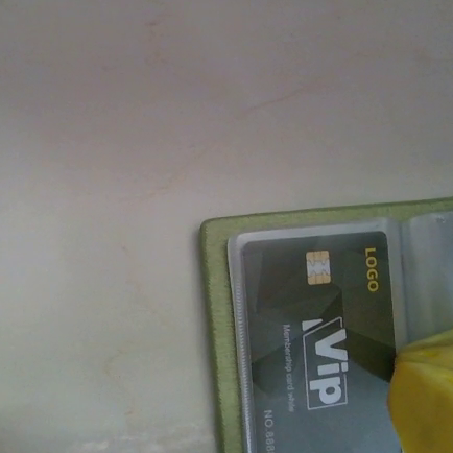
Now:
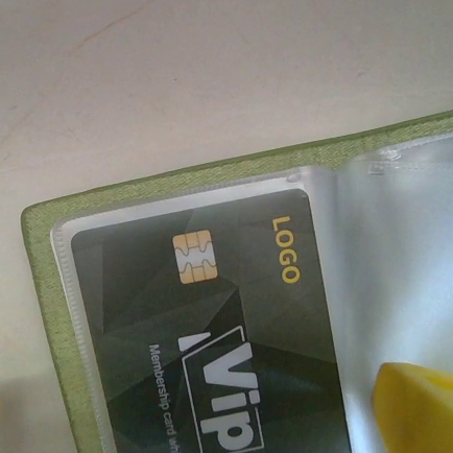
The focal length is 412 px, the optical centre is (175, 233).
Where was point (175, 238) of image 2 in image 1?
[307, 253]
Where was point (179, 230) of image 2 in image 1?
[310, 248]
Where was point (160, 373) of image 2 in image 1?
[288, 344]
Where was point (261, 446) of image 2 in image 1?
[345, 402]
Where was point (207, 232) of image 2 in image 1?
[327, 252]
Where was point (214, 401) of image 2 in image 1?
[319, 367]
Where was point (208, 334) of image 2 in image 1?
[320, 320]
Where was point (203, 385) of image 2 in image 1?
[313, 356]
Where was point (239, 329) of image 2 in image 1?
[339, 319]
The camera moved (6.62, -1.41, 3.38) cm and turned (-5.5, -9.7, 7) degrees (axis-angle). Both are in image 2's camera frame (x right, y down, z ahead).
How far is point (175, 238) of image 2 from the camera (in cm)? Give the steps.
Match in image 1: (307, 253)
Lens distortion: small
Without the rotation = (307, 253) rotated by (5.5, 9.7, -7) degrees = (388, 191)
Parallax in x = 388 - 175 = 213 px
Pixels from centre = 388 - 175 = 213 px
Depth = (focal length · move right - pixels from centre · move ahead) / parallax = (412 · 6.62 - 213 · 3.38) / 213 = (2727.44 - 719.94) / 213 = 2007.5 / 213 = 9.4 cm
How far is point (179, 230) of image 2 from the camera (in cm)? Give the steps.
Match in image 1: (310, 248)
Lens distortion: small
Without the rotation = (310, 248) rotated by (5.5, 9.7, -7) degrees = (391, 186)
Parallax in x = 391 - 179 = 212 px
Pixels from centre = 391 - 175 = 216 px
Depth = (focal length · move right - pixels from centre · move ahead) / parallax = (412 · 6.62 - 216 · 3.38) / 212 = (2727.44 - 730.08) / 212 = 1997.36 / 212 = 9.4 cm
